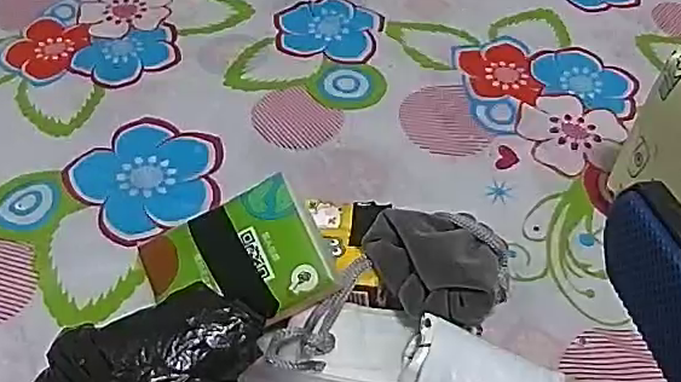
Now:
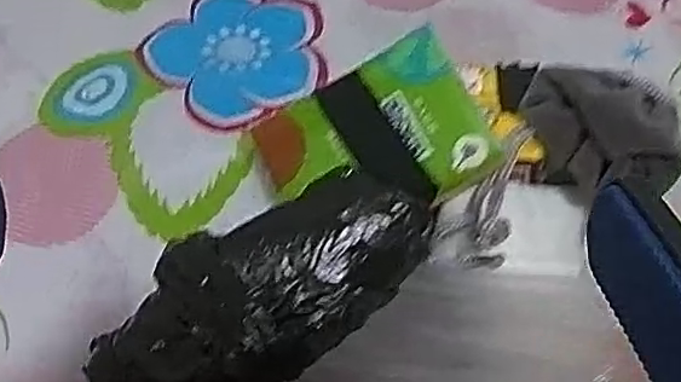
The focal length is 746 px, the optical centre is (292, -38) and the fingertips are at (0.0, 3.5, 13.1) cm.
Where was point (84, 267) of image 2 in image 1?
[3, 346]
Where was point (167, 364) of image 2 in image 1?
out of view
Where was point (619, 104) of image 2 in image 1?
[442, 245]
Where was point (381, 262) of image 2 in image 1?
[218, 360]
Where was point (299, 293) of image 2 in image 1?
[151, 377]
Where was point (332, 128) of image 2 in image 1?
[198, 252]
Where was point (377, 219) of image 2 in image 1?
[216, 326]
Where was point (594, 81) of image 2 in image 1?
[426, 224]
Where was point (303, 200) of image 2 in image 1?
[163, 306]
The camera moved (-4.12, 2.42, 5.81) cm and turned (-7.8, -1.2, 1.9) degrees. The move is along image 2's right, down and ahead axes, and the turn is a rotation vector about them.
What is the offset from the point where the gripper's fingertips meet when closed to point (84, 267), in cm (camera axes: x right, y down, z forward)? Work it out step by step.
Match in image 1: (3, 346)
Lens distortion: too large to triangulate
Estimated depth ≈ 24.2 cm
Right of the camera ≈ -7.4 cm
Down from the camera ≈ 10.8 cm
Offset = (right, down, depth) - fingertips = (-7.4, 10.8, 24.2) - (0.0, 3.5, 13.1) = (-7.4, 7.3, 11.1) cm
Would closing now pinch that exact spot? no
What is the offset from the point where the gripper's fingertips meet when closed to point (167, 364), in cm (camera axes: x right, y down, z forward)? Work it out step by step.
Match in image 1: out of view, so can't triangulate
Estimated depth ≈ 17.6 cm
Right of the camera ≈ -3.3 cm
Down from the camera ≈ 10.7 cm
Offset = (right, down, depth) - fingertips = (-3.3, 10.7, 17.6) - (0.0, 3.5, 13.1) = (-3.3, 7.2, 4.5) cm
Would closing now pinch that exact spot? no
